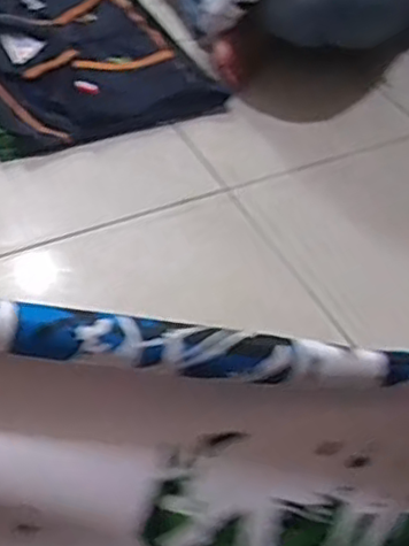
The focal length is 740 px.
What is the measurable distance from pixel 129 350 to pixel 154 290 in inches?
26.89

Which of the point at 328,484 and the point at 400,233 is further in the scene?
the point at 400,233

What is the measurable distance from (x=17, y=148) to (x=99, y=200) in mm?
142

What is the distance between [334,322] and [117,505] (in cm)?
68.2

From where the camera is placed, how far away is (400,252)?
1.106 meters

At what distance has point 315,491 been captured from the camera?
369 millimetres

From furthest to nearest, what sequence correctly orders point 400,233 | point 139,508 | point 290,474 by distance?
point 400,233 > point 290,474 > point 139,508

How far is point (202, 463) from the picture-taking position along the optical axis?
339 millimetres

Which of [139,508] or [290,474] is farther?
[290,474]

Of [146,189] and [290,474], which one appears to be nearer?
[290,474]

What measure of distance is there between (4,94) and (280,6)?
1.510ft

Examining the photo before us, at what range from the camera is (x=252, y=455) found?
0.352 m

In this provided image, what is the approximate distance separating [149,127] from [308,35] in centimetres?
28.6

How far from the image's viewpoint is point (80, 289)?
96.8 cm

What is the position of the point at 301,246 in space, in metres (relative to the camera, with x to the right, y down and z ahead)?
(0.139, -0.038, 1.066)

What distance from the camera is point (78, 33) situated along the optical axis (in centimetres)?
129.9

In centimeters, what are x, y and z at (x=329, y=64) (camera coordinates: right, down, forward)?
(24.4, -40.9, 146.3)

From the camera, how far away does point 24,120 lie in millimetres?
1123

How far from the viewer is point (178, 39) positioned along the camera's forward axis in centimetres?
137.8

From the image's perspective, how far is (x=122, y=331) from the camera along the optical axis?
0.299 m

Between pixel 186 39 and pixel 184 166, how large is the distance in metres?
0.340

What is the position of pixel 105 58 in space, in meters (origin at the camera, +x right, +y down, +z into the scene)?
(-0.171, -0.368, 1.258)

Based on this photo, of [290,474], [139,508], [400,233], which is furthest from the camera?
[400,233]
